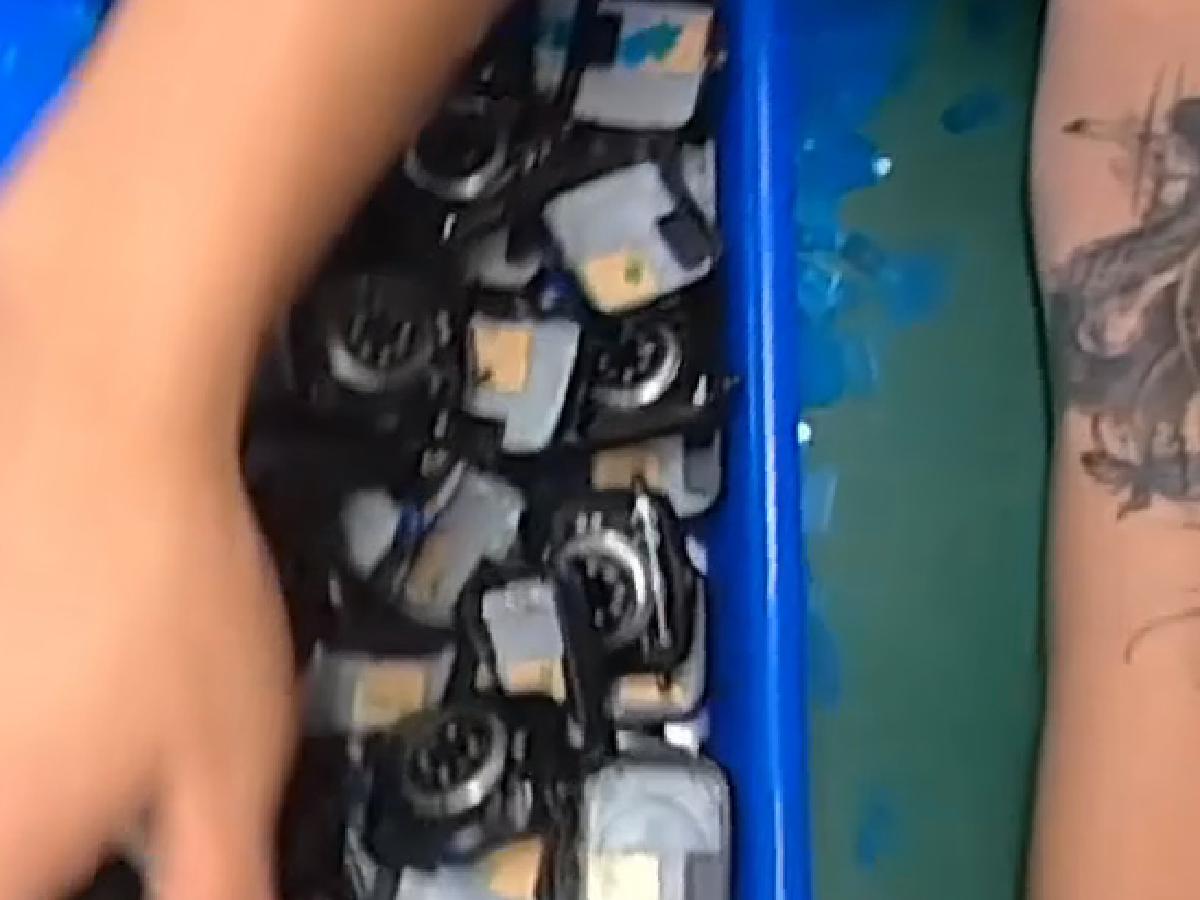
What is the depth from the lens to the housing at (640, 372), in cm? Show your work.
Opposite edges: (573, 370), (726, 370)
True size across the view ≈ 3.6 cm
Size in pixels = 726 − 573 = 153 px
Focal length ≈ 1430 px
Distance = focal length × true size ÷ size in pixels = 1430 × 3.6 ÷ 153 = 33.6 cm
